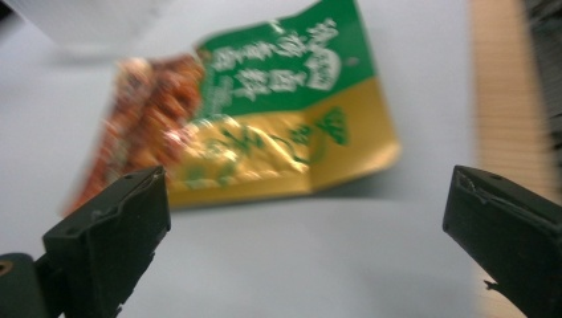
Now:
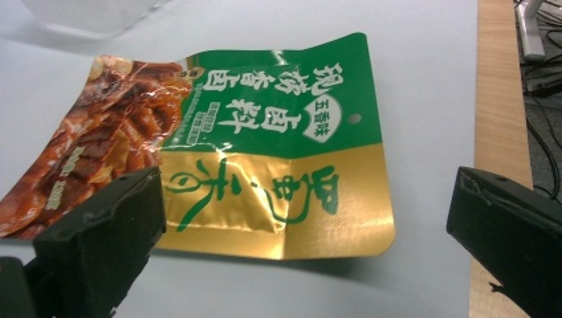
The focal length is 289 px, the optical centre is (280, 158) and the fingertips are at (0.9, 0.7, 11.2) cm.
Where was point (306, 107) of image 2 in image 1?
[307, 64]
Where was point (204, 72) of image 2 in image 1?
[212, 54]
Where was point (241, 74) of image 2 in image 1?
[244, 48]
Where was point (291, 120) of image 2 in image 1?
[295, 77]
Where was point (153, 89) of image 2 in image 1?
[171, 79]
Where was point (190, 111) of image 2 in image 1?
[207, 90]
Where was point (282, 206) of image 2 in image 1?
[302, 149]
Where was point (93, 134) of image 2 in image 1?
[132, 128]
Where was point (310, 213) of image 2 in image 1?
[327, 150]
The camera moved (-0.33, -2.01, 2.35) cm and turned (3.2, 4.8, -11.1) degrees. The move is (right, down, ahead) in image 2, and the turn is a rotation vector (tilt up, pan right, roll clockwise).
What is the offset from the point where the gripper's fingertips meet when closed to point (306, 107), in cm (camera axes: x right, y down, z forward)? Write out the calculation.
In image 1: (307, 64)
Lens distortion: small, but the shift is too small to rely on once the turn is undone
Estimated depth ≈ 19.1 cm
Right of the camera = (x − centre x) × depth / focal length = (306 − 280) × 19.1 / 289 = 1.7 cm
Down from the camera = (y − centre y) × depth / focal length = (107 − 158) × 19.1 / 289 = -3.4 cm
From the fingertips = (right, down, depth) − fingertips = (1.7, -3.4, 19.1) − (0.9, 0.7, 11.2) = (0.8, -4.1, 7.9) cm
Between the fingers? no
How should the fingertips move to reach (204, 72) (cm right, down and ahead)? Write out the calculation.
In image 1: (212, 54)
Lens distortion: small
Corrected for the turn = (212, 54) rotated by (-3.2, -4.8, 11.1) degrees = (208, 57)
Parallax in y = 57 − 72 = -15 px
Pixels from centre = 57 − 158 = -101 px
Depth = (focal length × move down − pixels from centre × move ahead) / parallax = (289 × (-2.01) − (-101) × 2.35) / (-15) = (-580.89 − (-237.35)) / (-15) = -343.54 / (-15) = 22.9 cm
Right of the camera = (x − centre x) × depth / focal length = (204 − 280) × 22.9 / 289 = -6.0 cm
Down from the camera = (y − centre y) × depth / focal length = (72 − 158) × 22.9 / 289 = -6.8 cm
From the fingertips = (right, down, depth) − fingertips = (-6.0, -6.8, 22.9) − (0.9, 0.7, 11.2) = (-6.9, -7.5, 11.7) cm
Between the fingers? no
